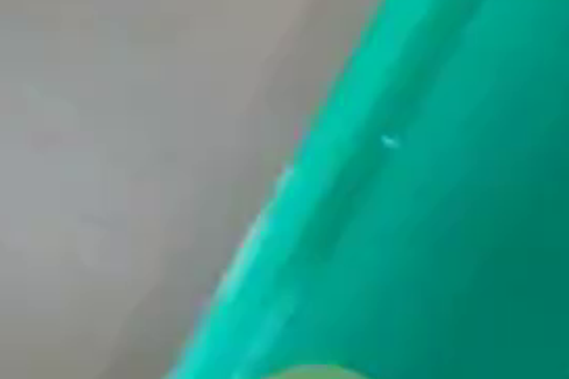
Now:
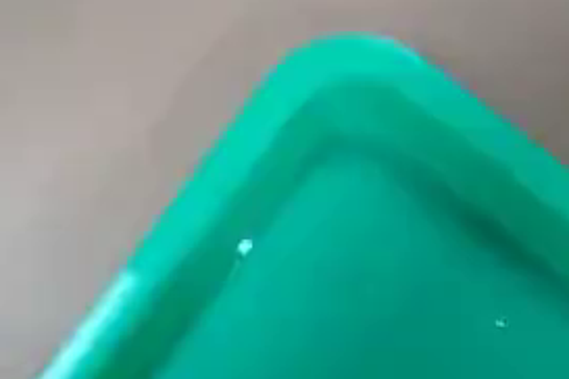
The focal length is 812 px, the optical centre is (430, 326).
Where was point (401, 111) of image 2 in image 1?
out of view
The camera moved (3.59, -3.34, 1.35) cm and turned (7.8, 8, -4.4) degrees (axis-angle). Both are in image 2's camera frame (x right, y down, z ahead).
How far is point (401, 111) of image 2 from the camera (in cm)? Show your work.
In image 1: out of view, so can't triangulate
Depth ≈ 28.6 cm
